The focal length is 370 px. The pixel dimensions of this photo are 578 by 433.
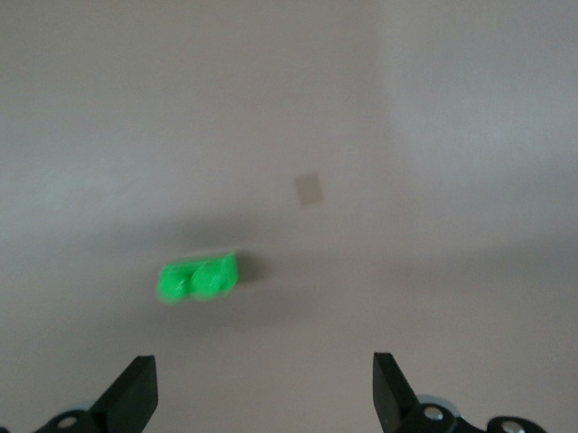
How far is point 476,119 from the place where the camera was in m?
0.34

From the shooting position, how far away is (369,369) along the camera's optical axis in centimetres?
37.9

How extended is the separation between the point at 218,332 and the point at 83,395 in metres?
0.18

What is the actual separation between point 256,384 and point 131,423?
0.29 metres

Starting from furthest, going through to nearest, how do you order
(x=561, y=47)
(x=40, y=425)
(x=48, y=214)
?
1. (x=40, y=425)
2. (x=48, y=214)
3. (x=561, y=47)

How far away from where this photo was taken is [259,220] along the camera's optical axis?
372 mm

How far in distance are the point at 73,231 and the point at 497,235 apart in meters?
0.43

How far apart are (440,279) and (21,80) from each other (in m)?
0.47

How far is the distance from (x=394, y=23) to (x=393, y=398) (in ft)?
1.09

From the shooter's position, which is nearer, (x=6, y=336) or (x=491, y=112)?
(x=491, y=112)

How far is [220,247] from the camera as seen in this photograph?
14.89 inches

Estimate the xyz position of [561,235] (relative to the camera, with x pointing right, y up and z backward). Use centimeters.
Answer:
(26.1, -1.9, -34.7)

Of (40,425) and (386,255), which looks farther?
(40,425)

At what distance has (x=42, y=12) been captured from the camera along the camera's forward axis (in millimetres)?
365

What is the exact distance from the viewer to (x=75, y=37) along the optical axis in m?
0.36

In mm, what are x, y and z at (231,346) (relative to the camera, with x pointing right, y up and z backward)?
(-62, -139, -389)

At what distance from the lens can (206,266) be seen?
34.2 cm

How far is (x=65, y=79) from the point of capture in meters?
0.37

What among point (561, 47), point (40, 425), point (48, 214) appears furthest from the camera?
point (40, 425)

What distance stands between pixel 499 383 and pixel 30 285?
510 mm

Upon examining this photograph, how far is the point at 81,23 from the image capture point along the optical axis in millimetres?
363

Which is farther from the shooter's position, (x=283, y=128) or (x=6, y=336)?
(x=6, y=336)

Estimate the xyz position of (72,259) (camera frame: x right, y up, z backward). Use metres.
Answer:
(-0.234, -0.047, -0.393)
